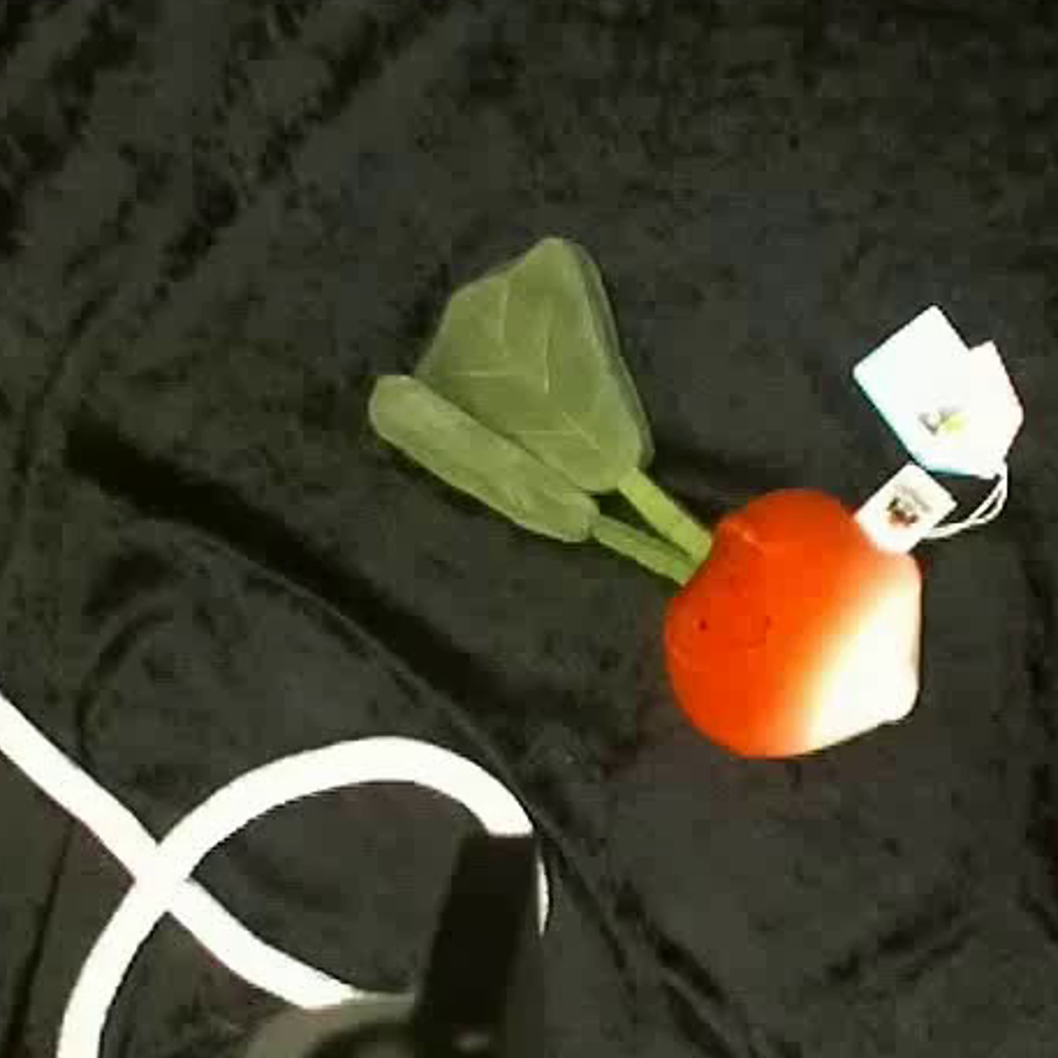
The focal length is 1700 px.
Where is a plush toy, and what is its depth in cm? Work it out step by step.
Position in the image: (515, 413)
Edge pixels: (444, 309), (890, 720)
Size in pixels = √((890 − 444)² + (720 − 309)²) = 606 px
Real size ≈ 18.8 cm
Depth = focal length × real size ÷ size in pixels = 1700 × 18.8 ÷ 606 = 52.7 cm
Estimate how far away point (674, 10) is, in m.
0.528
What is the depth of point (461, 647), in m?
0.579
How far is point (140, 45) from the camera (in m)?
0.556
